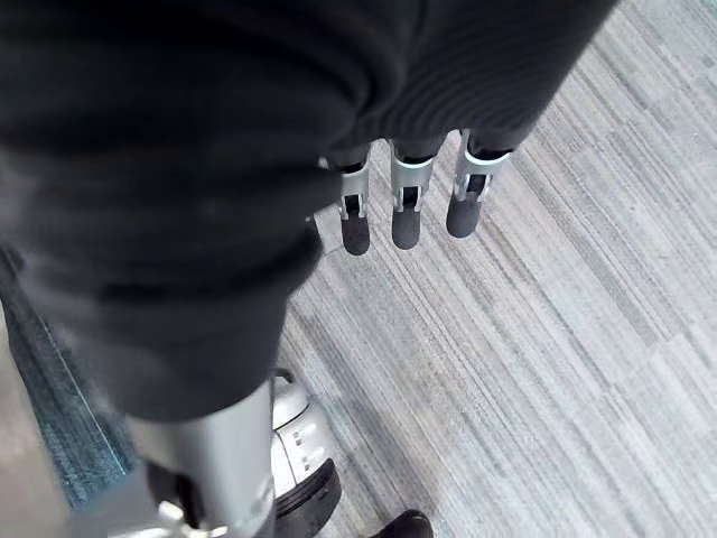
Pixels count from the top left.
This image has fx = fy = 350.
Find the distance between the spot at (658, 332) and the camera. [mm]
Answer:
The camera is 565 millimeters from the spot at (658, 332).
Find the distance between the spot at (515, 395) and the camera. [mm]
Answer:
The camera is 543 millimeters from the spot at (515, 395).
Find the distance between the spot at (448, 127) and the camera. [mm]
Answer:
The camera is 83 millimeters from the spot at (448, 127).
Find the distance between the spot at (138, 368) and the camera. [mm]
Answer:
The camera is 66 millimeters from the spot at (138, 368).
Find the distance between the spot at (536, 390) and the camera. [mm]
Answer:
The camera is 545 millimeters from the spot at (536, 390).
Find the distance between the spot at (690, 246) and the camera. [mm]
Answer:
The camera is 586 millimeters from the spot at (690, 246).
